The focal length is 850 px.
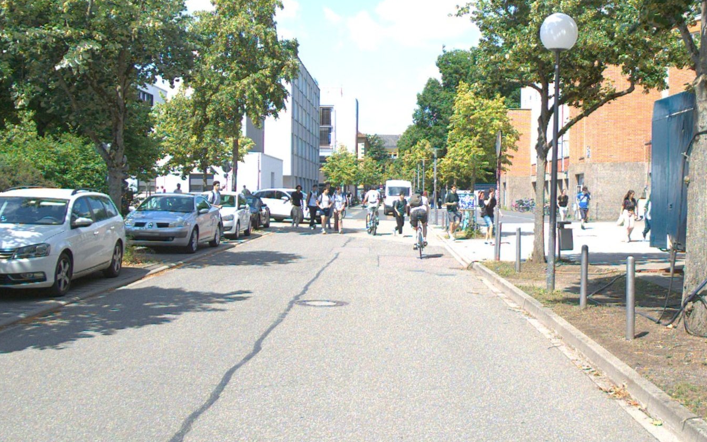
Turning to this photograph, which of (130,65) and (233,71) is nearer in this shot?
(130,65)

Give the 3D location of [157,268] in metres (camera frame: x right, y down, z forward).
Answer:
(-3.84, 0.89, 17.09)

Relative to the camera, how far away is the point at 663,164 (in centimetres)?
1493

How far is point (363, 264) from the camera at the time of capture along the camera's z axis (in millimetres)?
19580

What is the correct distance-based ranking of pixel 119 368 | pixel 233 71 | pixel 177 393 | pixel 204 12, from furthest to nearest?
1. pixel 204 12
2. pixel 233 71
3. pixel 119 368
4. pixel 177 393

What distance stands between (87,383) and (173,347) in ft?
5.20

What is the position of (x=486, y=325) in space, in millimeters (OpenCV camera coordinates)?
(1593, 1195, 10157)

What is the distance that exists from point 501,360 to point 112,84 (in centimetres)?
1160

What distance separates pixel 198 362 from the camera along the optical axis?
7936 mm

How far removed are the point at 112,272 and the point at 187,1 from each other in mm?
5265

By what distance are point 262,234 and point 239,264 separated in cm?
1207

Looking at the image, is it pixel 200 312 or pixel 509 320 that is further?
pixel 200 312

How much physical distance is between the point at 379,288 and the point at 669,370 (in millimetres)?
7617

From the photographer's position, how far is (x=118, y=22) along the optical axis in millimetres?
16427

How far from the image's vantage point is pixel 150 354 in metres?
8.45

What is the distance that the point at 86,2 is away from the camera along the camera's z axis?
657 inches

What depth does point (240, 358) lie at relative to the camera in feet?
26.8

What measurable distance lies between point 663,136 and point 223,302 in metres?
8.21

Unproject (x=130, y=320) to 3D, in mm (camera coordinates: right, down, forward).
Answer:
(-2746, 1165, 10789)

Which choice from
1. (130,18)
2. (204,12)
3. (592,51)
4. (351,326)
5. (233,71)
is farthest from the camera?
(204,12)

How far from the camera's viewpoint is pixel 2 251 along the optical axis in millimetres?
11806

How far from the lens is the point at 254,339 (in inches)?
363

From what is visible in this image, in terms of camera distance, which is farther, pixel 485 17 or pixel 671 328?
pixel 485 17
